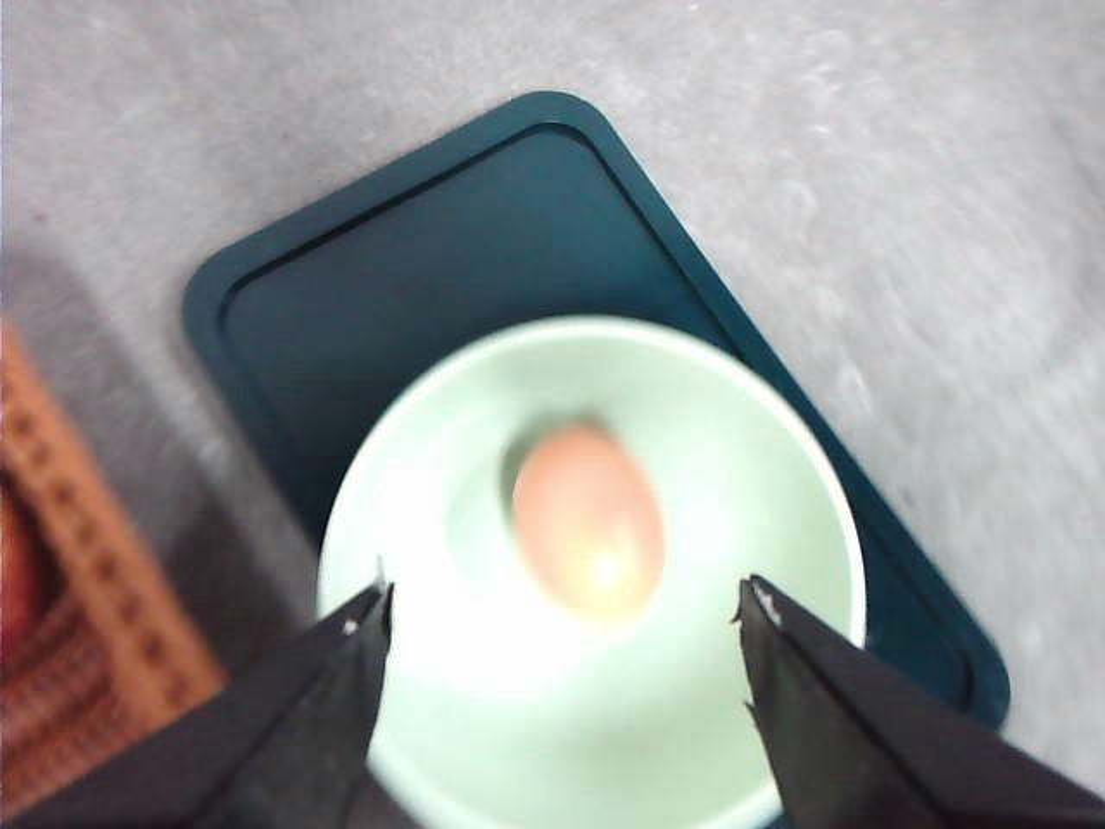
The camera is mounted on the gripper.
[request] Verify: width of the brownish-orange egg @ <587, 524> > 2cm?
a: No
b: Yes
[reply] b
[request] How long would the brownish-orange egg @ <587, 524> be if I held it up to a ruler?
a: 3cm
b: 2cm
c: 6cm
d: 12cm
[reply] c
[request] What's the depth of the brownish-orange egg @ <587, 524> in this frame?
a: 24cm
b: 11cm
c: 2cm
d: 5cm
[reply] a
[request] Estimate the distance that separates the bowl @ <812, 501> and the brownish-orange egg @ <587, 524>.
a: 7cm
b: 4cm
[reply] a
